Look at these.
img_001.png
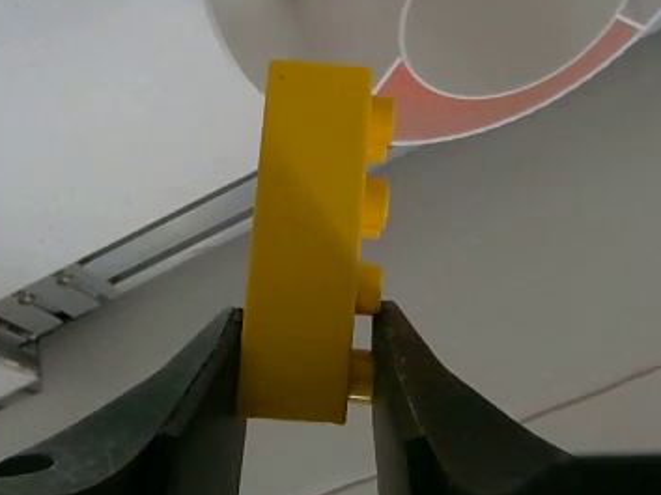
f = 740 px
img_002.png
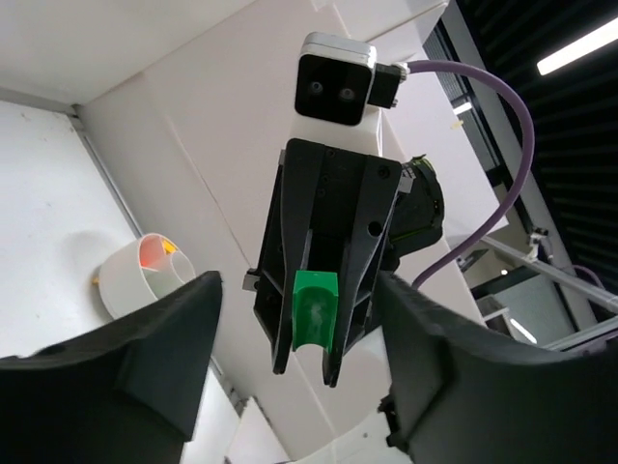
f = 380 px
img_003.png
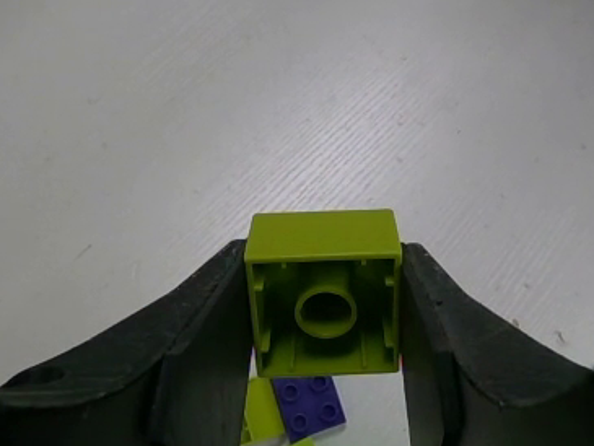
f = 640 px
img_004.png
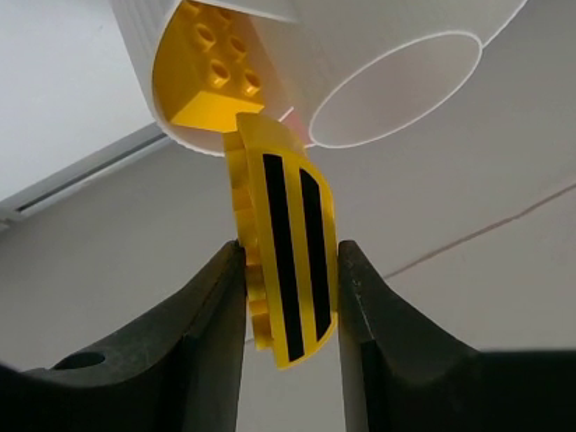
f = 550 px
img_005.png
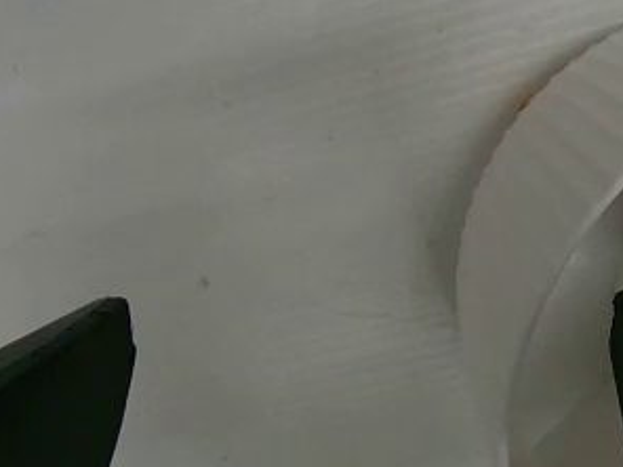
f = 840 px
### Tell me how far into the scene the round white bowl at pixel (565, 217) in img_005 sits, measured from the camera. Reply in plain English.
Roughly 0.142 m from the viewpoint.

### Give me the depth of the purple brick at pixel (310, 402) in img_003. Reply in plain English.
0.341 m.

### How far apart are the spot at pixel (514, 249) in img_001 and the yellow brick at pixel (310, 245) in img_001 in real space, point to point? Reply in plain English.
0.301 m

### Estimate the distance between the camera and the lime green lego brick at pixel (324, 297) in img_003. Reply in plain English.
Looks like 0.144 m.

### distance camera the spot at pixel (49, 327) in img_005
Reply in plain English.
Looks like 0.131 m.

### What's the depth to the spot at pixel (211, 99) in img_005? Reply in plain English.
About 0.220 m.

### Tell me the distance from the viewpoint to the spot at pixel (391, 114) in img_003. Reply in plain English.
0.407 m.

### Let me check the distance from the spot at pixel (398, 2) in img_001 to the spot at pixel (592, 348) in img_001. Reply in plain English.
Just about 0.258 m.

